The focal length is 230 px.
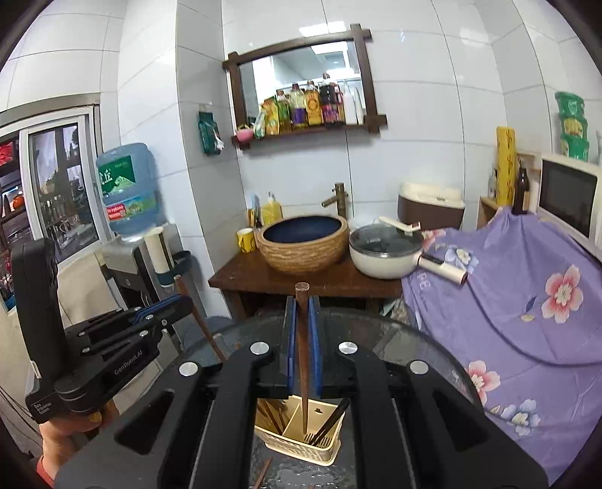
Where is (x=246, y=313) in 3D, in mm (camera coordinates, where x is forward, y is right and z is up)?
(1043, -256, -333)

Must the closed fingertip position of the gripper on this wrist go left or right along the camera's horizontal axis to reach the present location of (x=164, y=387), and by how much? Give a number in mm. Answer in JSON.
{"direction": "left", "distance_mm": 44}

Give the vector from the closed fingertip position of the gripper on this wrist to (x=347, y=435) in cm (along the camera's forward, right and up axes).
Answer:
(19.3, 8.9, -33.4)

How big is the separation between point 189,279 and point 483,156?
1.636 meters

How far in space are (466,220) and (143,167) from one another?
159.1 centimetres

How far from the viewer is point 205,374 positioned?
0.212 feet

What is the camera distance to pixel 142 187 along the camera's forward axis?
2.636 feet

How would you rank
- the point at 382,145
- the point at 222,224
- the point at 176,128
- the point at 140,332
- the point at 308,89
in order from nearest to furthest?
the point at 140,332
the point at 176,128
the point at 308,89
the point at 382,145
the point at 222,224

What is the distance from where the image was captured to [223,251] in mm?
1103

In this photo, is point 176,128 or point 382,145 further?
point 382,145

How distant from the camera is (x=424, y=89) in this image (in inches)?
31.81

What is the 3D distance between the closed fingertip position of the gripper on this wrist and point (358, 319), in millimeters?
571

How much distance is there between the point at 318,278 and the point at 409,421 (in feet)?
2.729

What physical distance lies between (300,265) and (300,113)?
0.680 metres

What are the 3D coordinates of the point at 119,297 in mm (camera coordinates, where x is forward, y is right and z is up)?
(923, -961, -291)

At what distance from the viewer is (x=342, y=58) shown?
855 mm

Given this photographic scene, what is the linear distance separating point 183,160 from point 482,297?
1214mm

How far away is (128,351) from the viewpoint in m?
0.098

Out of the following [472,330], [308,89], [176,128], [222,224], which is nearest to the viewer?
[472,330]

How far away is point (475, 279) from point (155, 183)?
1.369 m

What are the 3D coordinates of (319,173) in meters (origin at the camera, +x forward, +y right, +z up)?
(1.135, 0.096, 0.350)

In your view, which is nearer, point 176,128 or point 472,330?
point 472,330

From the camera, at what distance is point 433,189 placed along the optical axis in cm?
82.8

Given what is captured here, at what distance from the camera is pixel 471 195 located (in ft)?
3.089

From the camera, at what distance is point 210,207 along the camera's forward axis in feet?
3.313

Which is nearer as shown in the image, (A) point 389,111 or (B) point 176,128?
(B) point 176,128

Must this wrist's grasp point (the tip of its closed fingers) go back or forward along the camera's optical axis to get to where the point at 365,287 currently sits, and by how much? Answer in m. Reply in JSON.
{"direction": "forward", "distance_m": 0.648}
